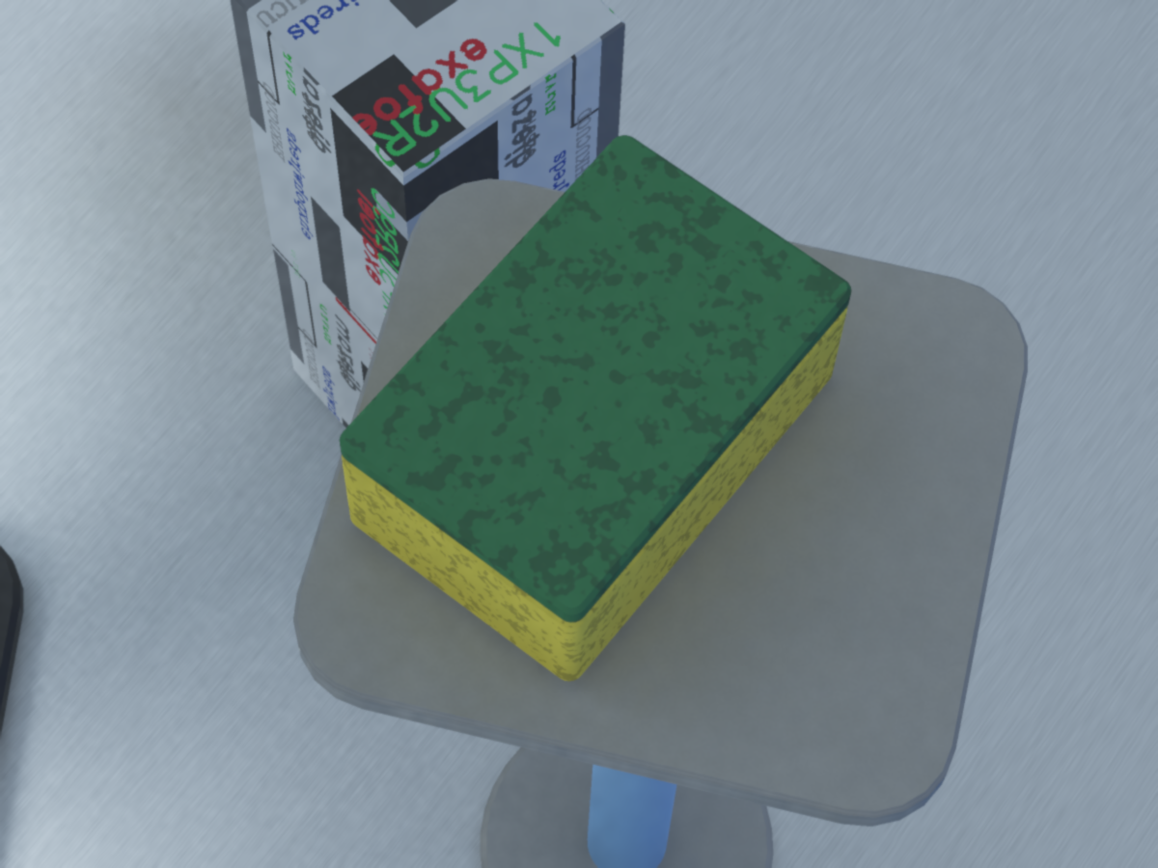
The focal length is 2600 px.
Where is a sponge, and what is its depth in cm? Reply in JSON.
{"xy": [593, 404], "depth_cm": 50.6}
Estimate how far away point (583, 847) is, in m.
0.771
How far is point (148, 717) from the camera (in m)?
0.795
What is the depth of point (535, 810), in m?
0.776
